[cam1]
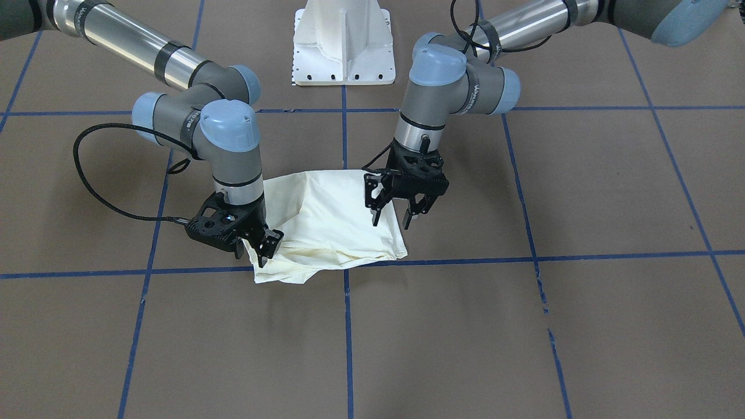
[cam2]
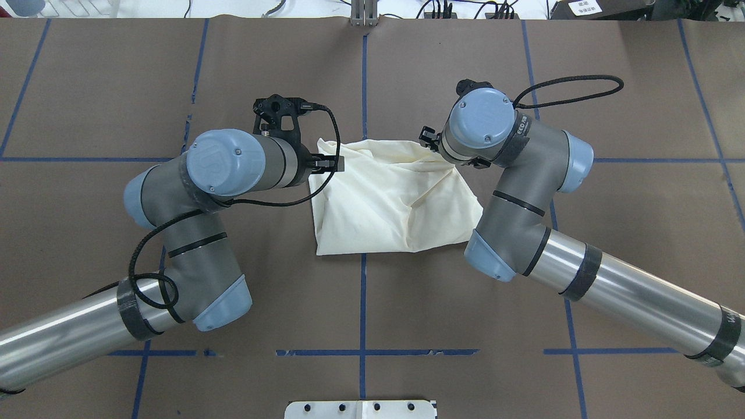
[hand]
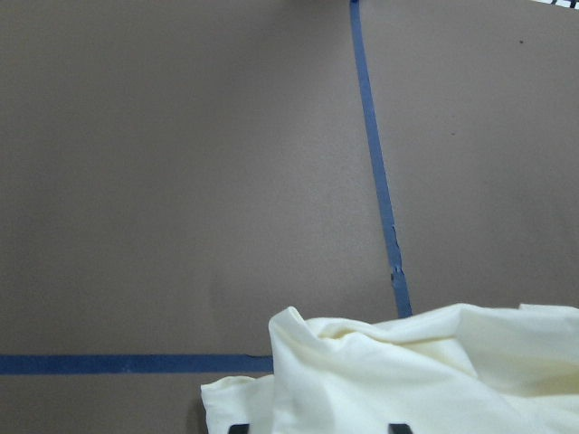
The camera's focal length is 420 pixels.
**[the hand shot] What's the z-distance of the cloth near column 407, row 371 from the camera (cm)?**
The cloth near column 407, row 371 sits about 23 cm away.

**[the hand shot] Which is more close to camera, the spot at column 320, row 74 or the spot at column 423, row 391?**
The spot at column 423, row 391 sits closer.

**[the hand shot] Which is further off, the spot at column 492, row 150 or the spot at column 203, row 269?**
the spot at column 492, row 150

